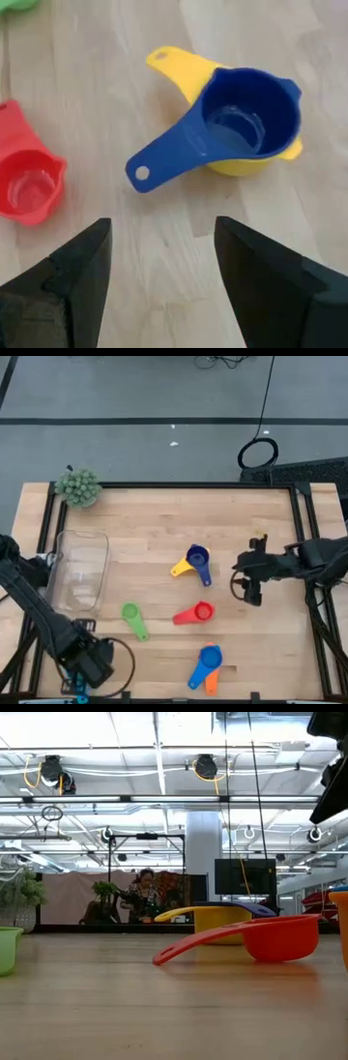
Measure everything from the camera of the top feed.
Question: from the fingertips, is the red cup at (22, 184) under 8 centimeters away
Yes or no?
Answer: no

